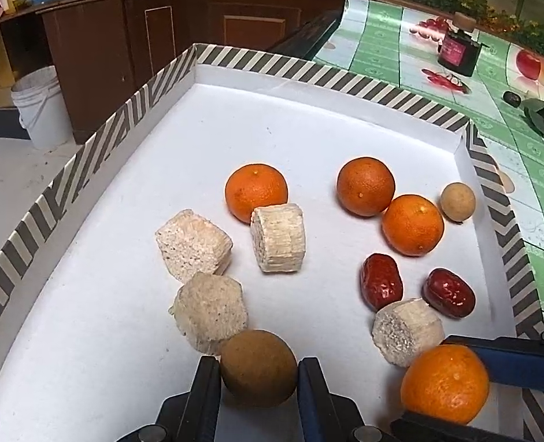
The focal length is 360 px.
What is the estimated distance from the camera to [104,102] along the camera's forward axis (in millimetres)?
1367

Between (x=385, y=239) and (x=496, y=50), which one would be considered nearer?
(x=385, y=239)

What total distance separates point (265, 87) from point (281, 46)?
7.12 inches

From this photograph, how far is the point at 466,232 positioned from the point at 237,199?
0.14m

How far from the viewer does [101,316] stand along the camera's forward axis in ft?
0.43

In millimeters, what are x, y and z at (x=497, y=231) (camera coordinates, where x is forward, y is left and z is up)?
(179, -132, 0)

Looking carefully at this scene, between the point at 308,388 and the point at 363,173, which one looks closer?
the point at 308,388

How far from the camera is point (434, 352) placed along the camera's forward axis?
0.371 feet

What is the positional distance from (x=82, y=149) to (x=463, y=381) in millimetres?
183

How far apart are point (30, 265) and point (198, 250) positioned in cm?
7.3

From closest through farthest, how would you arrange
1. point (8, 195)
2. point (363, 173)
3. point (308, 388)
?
point (308, 388) → point (363, 173) → point (8, 195)

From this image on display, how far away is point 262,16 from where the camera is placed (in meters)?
1.16

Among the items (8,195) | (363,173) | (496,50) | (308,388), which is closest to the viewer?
(308,388)

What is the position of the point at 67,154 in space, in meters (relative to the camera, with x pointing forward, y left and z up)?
(1.504, 0.971, 0.361)

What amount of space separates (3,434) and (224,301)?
10.6 centimetres

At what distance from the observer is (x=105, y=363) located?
4.70 inches

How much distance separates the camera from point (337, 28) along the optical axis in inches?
20.15

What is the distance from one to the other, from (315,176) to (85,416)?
0.572 feet

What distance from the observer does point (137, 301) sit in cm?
14.0

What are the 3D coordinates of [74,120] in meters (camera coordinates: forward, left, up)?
(1.463, 0.916, 0.514)

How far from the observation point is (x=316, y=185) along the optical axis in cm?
20.6

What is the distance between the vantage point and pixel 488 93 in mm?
412

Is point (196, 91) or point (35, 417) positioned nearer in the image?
point (35, 417)
